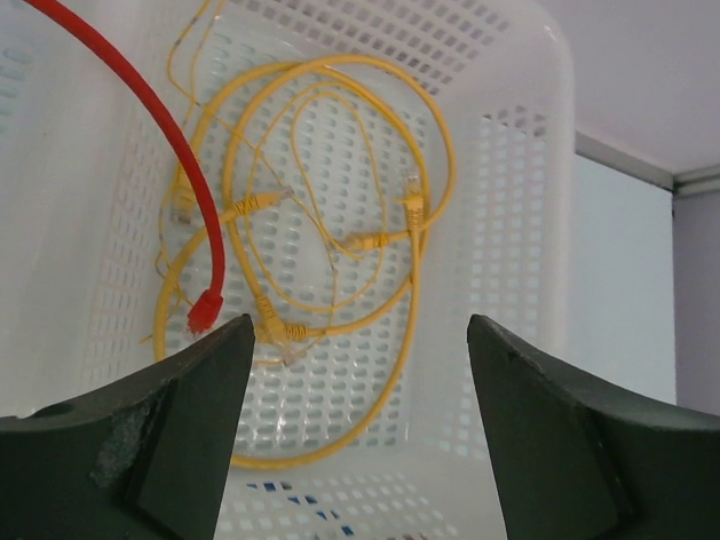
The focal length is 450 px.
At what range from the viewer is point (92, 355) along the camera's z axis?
0.547 ft

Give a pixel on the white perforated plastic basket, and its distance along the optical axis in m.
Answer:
(509, 167), 0.312 m

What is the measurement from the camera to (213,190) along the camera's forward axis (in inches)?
10.44

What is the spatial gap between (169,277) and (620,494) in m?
0.228

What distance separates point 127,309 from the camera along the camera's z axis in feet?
0.732

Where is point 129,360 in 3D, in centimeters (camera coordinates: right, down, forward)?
(-11.9, 4.7, 23.1)

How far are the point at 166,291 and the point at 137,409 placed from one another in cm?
17.7

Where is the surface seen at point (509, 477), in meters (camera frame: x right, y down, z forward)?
(0.037, 0.051, 0.109)

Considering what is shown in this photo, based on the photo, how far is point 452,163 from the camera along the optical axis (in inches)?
13.41

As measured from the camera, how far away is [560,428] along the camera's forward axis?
0.264 feet

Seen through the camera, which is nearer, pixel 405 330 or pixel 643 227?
pixel 405 330

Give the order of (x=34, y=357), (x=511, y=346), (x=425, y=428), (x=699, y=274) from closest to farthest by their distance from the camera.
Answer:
(x=511, y=346) → (x=34, y=357) → (x=425, y=428) → (x=699, y=274)

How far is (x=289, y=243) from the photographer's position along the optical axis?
0.944 ft

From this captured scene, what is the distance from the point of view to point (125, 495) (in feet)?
0.233

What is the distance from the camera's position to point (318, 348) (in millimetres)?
293

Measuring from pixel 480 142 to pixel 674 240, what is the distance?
1.550 ft

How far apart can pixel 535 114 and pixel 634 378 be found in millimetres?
355

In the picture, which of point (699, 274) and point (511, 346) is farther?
point (699, 274)
